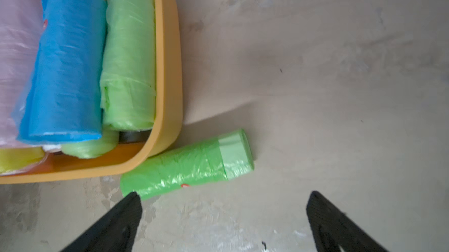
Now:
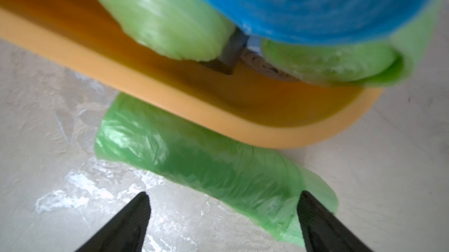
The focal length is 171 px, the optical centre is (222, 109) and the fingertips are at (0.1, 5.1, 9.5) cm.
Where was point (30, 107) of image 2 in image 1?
[93, 205]
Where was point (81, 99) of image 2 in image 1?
[108, 190]
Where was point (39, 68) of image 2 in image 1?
[92, 185]
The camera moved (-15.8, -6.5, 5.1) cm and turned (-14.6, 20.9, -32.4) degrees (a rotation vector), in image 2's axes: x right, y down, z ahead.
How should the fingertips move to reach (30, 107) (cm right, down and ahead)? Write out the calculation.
Match in image 1: (93, 205)
Lens distortion: small
Corrected for the turn = (93, 205) rotated by (14.6, -20.9, 32.4) degrees = (-74, 51)
Shift in x = -74 - 30 = -104 px
Pixels from centre = -74 - 222 = -296 px
Depth = (focal length · move right - pixels from centre · move ahead) / shift = (171 · (-15.8) - (-296) · 5.1) / (-104) = (-2701.8 - (-1509.6)) / (-104) = -1192.2 / (-104) = 11.5 cm
Right of the camera = (x - centre x) · depth / focal length = (30 - 222) · 11.5 / 171 = -12.9 cm
Down from the camera = (y - centre y) · depth / focal length = (107 - 109) · 11.5 / 171 = -0.1 cm
Offset = (right, down, depth) - fingertips = (-12.9, -0.1, 11.5) - (0.1, 5.1, 9.5) = (-13.0, -5.2, 2.0) cm
Would closing now pinch that exact spot? no
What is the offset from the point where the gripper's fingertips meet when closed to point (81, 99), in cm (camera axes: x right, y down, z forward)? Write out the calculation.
Match in image 1: (108, 190)
Lens distortion: small
Corrected for the turn = (108, 190) rotated by (14.6, -20.9, 32.4) degrees = (-35, 45)
Shift in x = -35 - 81 = -116 px
Pixels from centre = -35 - 222 = -257 px
Depth = (focal length · move right - pixels from centre · move ahead) / shift = (171 · (-15.8) - (-257) · 5.1) / (-116) = (-2701.8 - (-1310.7)) / (-116) = -1391.1 / (-116) = 12.0 cm
Right of the camera = (x - centre x) · depth / focal length = (81 - 222) · 12.0 / 171 = -9.9 cm
Down from the camera = (y - centre y) · depth / focal length = (99 - 109) · 12.0 / 171 = -0.7 cm
Offset = (right, down, depth) - fingertips = (-9.9, -0.7, 12.0) - (0.1, 5.1, 9.5) = (-10.0, -5.8, 2.5) cm
Would closing now pinch that exact spot? no
